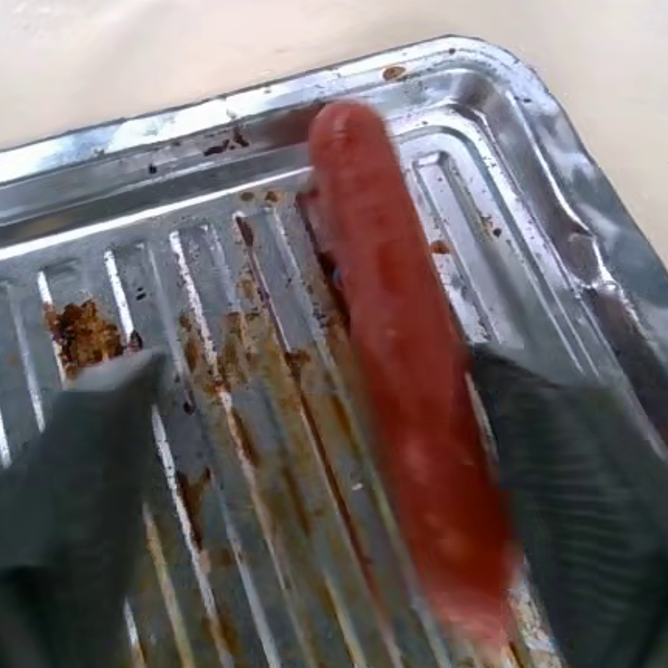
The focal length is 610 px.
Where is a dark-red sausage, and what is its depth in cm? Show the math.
Position in the image: (409, 346)
Edges: (340, 103), (490, 644)
Span in pixels = sqrt((490 - 340)^2 + (644 - 103)^2) = 561 px
Real span: about 9.6 cm
Depth = focal length * real span / span in pixels = 610 * 9.6 / 561 = 10.4 cm
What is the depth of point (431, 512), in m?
0.09
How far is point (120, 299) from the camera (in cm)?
11.9
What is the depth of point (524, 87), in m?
0.14
